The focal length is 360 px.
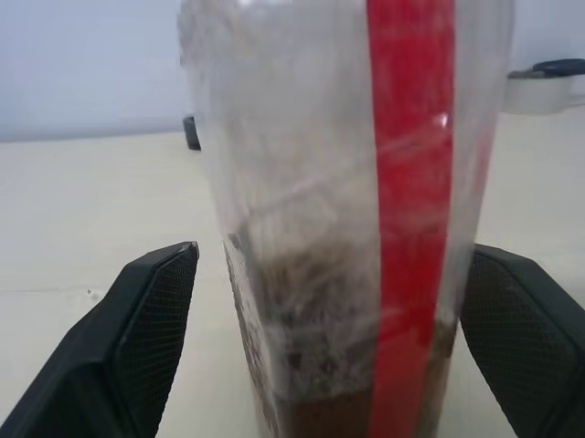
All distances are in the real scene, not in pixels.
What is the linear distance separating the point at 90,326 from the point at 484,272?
7.9 centimetres

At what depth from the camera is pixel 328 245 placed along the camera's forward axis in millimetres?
66

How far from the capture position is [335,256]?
66mm

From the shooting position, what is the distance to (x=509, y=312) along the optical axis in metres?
0.070

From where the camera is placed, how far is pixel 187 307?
0.089 meters

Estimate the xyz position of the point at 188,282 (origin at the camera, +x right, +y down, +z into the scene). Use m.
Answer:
(-0.027, 0.016, 0.091)

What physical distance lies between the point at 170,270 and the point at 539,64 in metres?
0.612

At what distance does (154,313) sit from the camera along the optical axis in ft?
0.230

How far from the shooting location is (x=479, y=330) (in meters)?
0.080

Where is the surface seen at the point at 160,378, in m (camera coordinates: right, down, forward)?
(-0.026, 0.031, 0.070)

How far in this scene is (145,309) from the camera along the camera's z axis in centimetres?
6.6

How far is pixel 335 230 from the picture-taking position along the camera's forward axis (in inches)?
2.57

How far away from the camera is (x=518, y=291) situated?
0.069m

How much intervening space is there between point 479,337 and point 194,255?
0.072 meters

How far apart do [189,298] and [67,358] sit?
0.118 ft

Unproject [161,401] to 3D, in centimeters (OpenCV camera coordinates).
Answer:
(-2.6, 3.5, 7.0)
